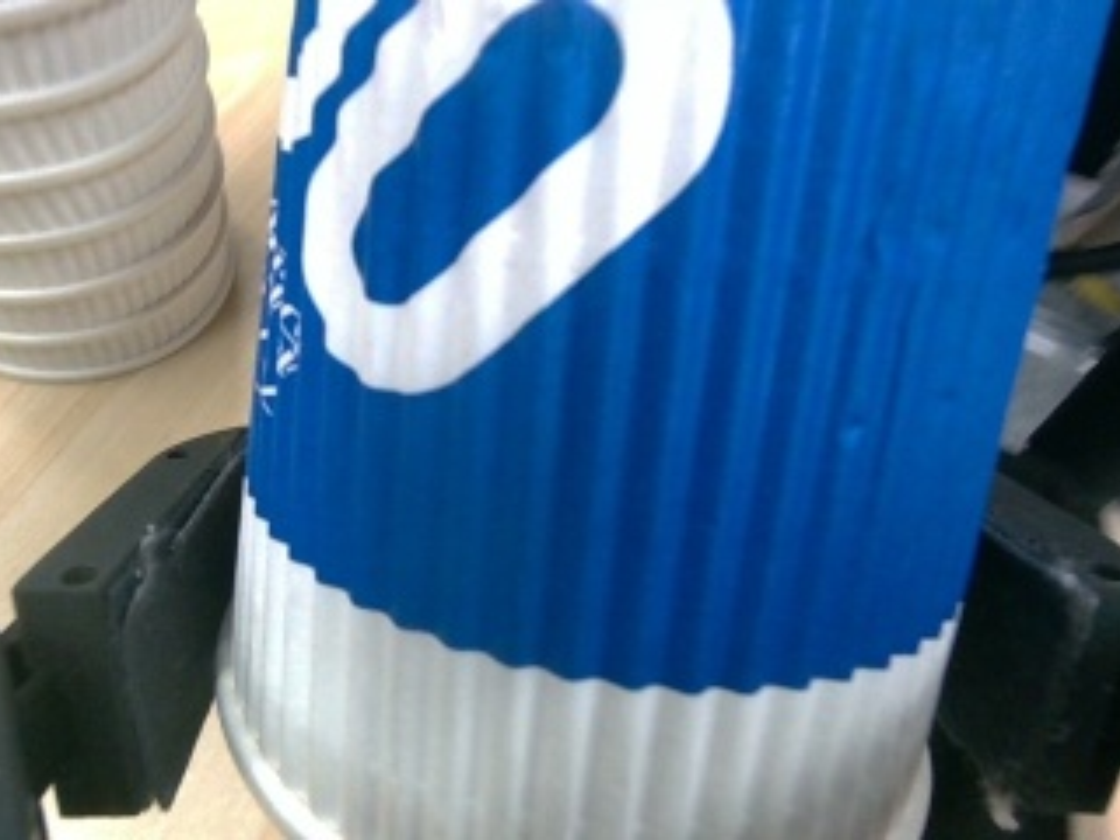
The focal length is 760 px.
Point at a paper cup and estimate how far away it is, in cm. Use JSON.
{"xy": [652, 274], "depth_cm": 4.5}
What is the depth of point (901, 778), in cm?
6.2
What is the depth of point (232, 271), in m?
0.205
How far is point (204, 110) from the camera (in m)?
0.162
